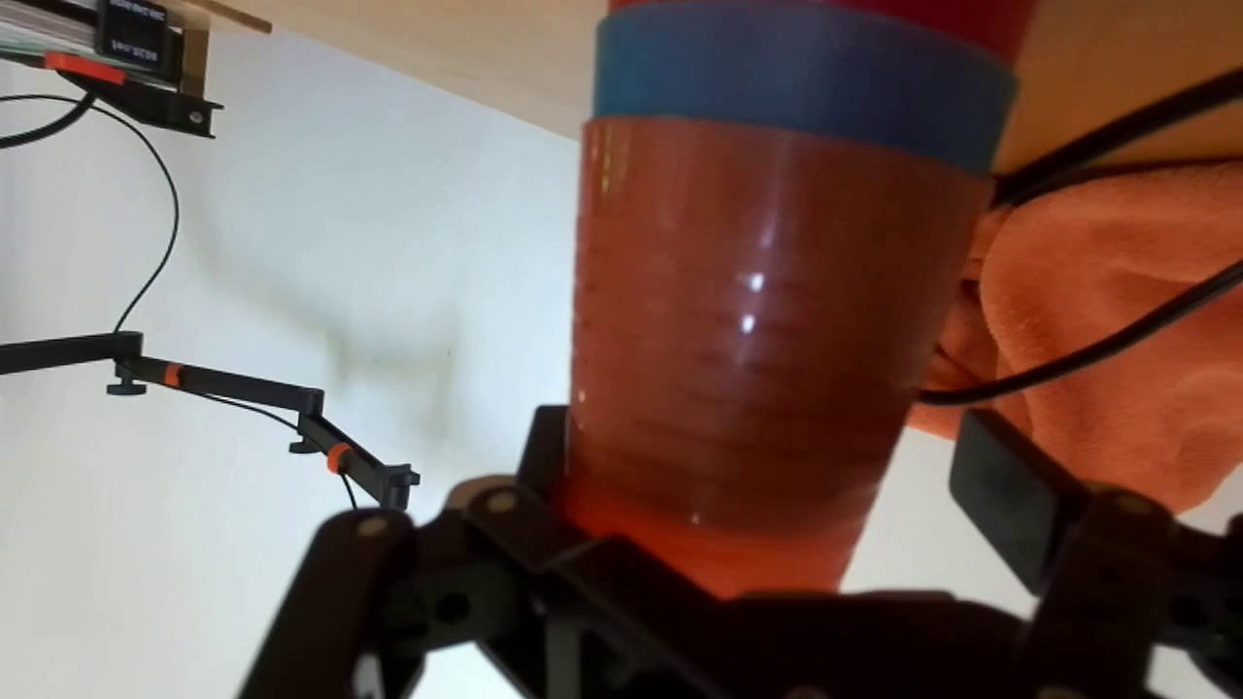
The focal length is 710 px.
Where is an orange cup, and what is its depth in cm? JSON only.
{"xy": [774, 241], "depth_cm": 10.4}
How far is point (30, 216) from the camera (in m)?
1.123
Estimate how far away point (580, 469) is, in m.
0.133
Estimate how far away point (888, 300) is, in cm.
11.0
